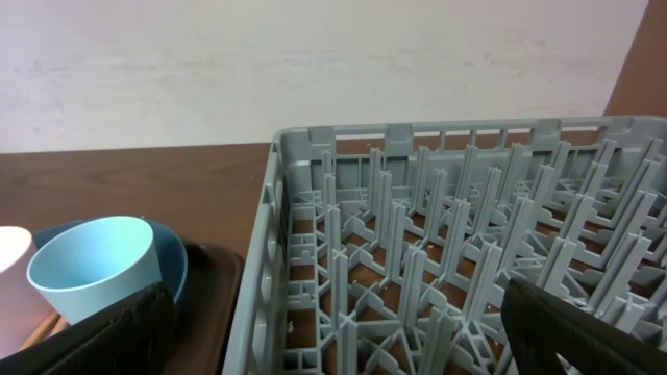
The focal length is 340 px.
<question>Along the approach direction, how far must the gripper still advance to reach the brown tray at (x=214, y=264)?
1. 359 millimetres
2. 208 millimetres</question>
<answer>2. 208 millimetres</answer>
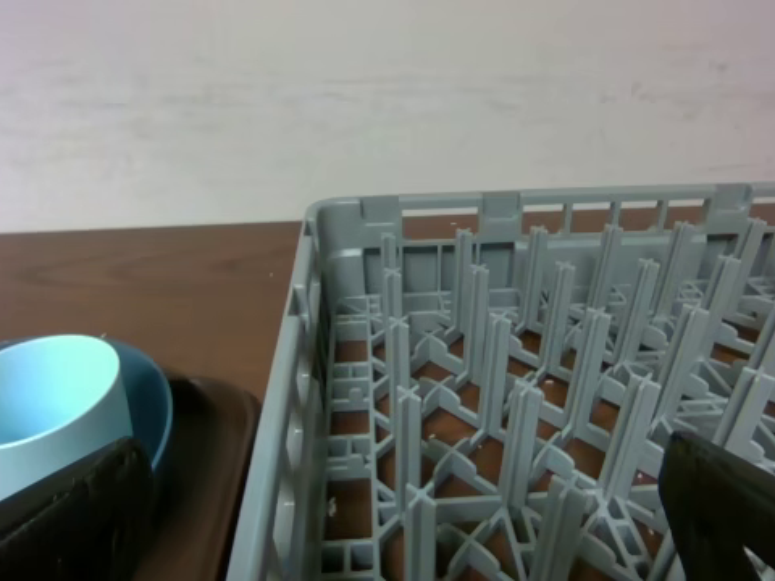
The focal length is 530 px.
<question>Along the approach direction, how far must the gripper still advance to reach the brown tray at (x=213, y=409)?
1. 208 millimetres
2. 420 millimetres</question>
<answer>1. 208 millimetres</answer>
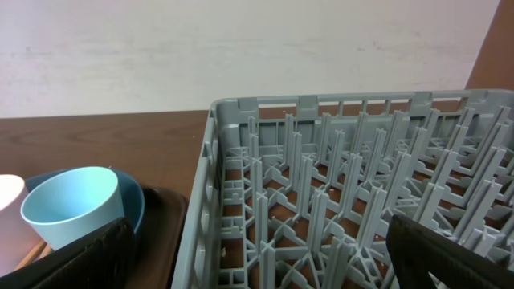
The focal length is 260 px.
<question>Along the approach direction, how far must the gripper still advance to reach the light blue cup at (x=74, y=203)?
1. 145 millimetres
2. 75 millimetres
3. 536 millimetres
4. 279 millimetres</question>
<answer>1. 145 millimetres</answer>
